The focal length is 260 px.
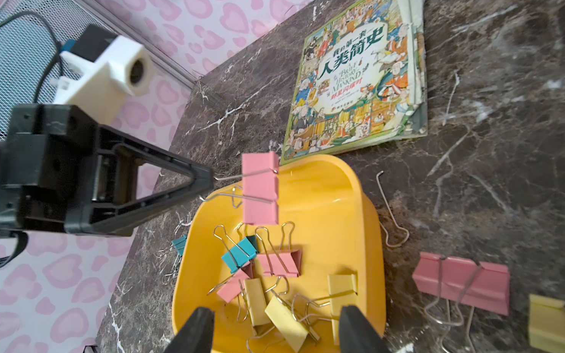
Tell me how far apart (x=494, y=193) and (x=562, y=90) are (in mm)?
82

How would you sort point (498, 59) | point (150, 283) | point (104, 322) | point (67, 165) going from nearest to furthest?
point (67, 165) → point (498, 59) → point (150, 283) → point (104, 322)

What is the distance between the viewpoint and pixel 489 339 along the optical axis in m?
0.17

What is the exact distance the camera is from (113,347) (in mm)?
510

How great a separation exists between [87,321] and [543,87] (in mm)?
880

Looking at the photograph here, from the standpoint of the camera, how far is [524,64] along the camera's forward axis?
0.21 m

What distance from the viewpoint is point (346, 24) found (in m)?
0.38

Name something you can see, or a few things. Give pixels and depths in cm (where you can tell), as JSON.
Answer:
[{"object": "picture book", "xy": [356, 78], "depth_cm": 32.3}, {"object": "yellow storage box", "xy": [370, 219]}, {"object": "pink binder clip", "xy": [260, 188], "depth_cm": 19.5}]

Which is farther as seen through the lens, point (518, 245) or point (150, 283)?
point (150, 283)

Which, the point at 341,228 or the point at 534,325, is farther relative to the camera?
the point at 341,228

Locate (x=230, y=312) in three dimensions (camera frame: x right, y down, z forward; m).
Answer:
(-0.065, 0.157, 0.314)

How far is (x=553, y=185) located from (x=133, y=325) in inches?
24.52

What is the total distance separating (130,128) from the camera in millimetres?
706

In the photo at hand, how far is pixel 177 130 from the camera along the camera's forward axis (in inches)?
29.30

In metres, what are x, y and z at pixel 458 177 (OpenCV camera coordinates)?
(0.142, 0.001, 0.214)

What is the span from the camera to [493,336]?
0.548ft

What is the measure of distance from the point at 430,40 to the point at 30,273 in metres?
0.83

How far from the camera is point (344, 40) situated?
369 millimetres
